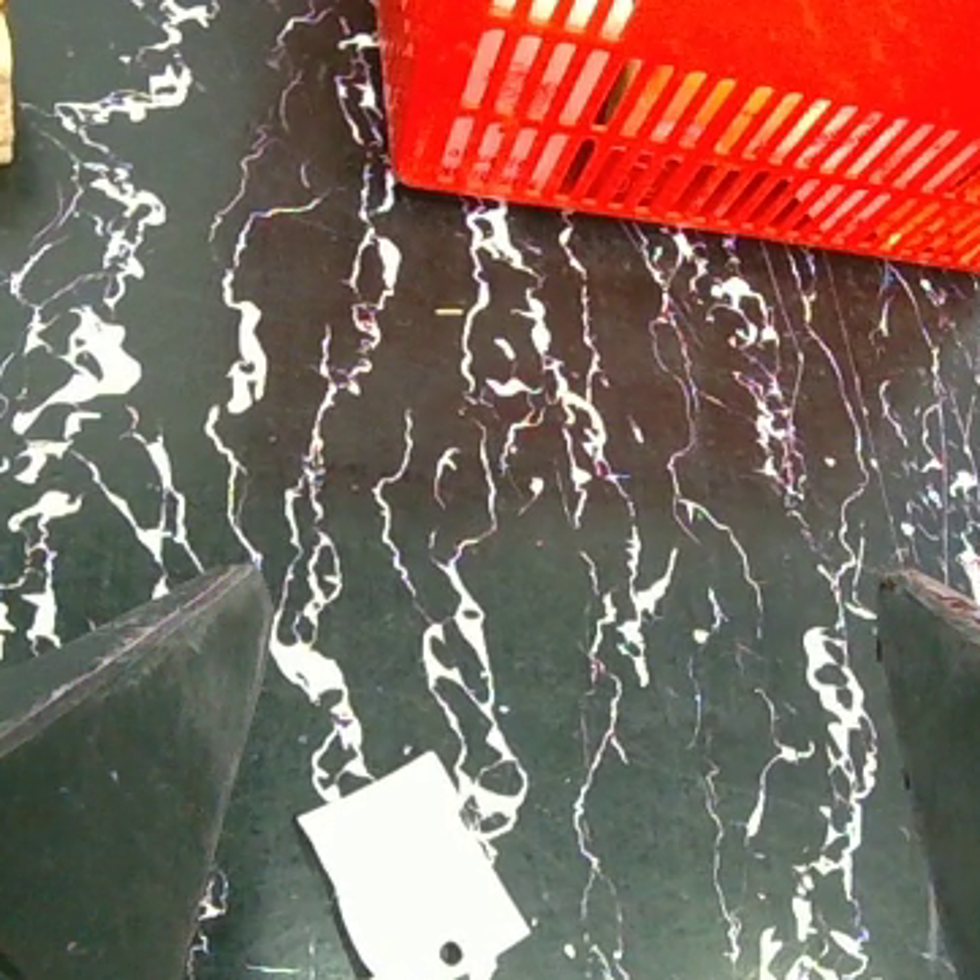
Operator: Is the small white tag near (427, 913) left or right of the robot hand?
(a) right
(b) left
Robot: b
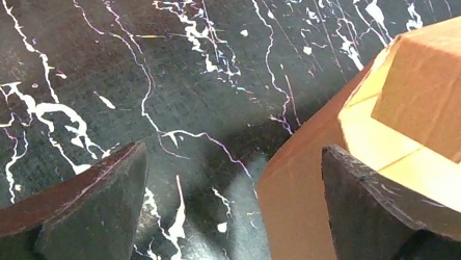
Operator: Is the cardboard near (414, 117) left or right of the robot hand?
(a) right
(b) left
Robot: a
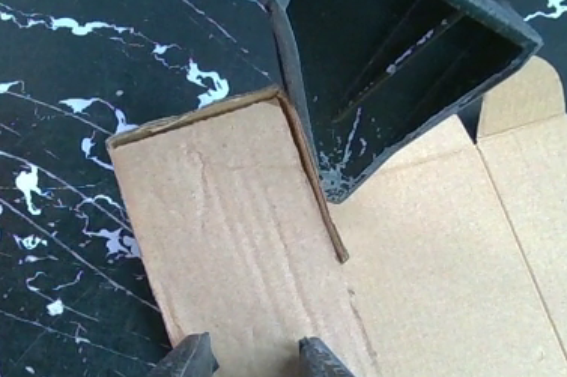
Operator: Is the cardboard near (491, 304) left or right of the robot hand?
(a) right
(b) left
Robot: a
